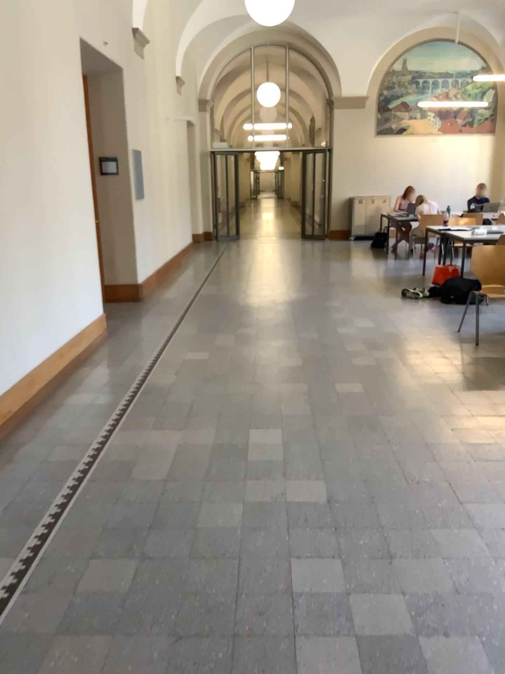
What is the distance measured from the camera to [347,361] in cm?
463

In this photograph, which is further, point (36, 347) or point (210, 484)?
point (36, 347)

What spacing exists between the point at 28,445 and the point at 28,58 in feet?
8.56

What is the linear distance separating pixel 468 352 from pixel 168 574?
3.47 metres

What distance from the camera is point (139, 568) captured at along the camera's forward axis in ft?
7.19

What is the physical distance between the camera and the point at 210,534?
240cm

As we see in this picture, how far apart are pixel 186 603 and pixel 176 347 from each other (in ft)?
10.2

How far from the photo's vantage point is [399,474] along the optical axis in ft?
9.40

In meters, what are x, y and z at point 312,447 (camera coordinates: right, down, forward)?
(0.35, 0.66, 3.17)

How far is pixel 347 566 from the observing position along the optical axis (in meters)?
2.19

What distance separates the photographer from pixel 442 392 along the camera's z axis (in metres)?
3.94

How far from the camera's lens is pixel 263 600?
2020 mm

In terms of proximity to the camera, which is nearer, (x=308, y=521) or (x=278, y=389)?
(x=308, y=521)

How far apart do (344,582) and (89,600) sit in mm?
934

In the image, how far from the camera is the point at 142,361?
469 cm

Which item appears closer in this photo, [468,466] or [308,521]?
[308,521]

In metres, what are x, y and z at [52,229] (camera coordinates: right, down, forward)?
(-1.49, -0.75, 4.24)

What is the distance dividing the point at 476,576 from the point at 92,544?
1.52m

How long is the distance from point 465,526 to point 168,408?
6.58 ft

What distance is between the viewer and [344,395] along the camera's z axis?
3924 mm

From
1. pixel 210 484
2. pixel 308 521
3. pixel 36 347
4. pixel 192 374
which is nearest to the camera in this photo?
pixel 308 521

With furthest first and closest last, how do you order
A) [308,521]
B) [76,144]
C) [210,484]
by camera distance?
[76,144] → [210,484] → [308,521]

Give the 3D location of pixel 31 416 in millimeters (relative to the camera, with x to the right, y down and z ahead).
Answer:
(-1433, 563, 3684)
